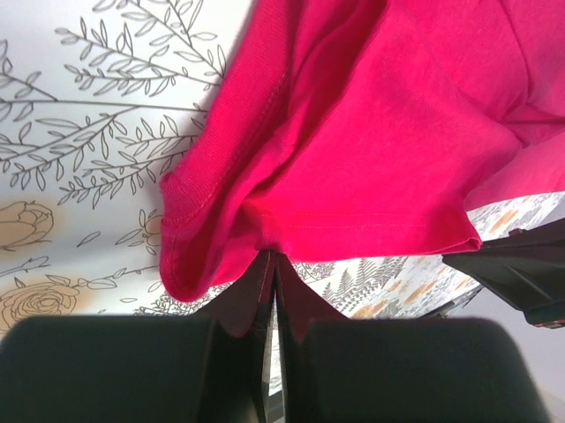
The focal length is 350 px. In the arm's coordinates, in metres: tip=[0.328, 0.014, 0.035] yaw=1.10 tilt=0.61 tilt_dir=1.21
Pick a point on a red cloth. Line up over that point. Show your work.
Red cloth: at (369, 119)
Where the gripper would land: (246, 225)
Gap right in the image ≈ 0.052 m
Gap up in the image ≈ 0.046 m
Image right, in the arm's axes = (cos(yaw), sin(yaw)) = (cos(1.10), sin(1.10)) = (0.454, 0.891)
Image up, in the arm's axes = (-sin(yaw), cos(yaw)) = (-0.891, 0.454)
Move = gap right × image right + gap up × image up = 0.052 × (0.454, 0.891) + 0.046 × (-0.891, 0.454) = (-0.017, 0.067) m
New position = tip + move = (0.328, 0.014) + (-0.017, 0.067) = (0.311, 0.081) m
Distance to move = √((-0.017)² + 0.067²) = 0.069 m
Already lined up (within 0.02 m)? 0.069 ≥ 0.02, so no
